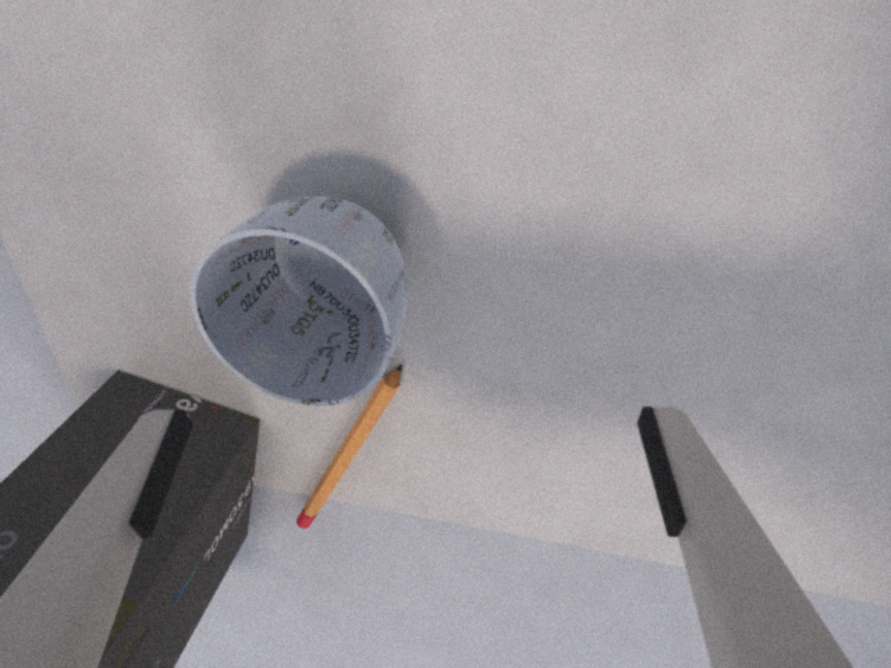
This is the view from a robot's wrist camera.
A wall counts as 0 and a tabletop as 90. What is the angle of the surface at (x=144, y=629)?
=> 0°
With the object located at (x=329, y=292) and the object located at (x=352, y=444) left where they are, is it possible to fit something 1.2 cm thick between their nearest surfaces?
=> yes
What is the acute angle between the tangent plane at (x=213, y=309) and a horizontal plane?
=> 89°
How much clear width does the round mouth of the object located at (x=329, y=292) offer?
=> 5.4 cm
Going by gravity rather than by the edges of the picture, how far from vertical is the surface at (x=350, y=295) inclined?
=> 90°
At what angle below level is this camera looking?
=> 53°
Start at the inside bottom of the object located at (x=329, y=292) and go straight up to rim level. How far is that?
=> 3.6 cm
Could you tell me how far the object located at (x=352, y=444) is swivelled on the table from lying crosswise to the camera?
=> 63°
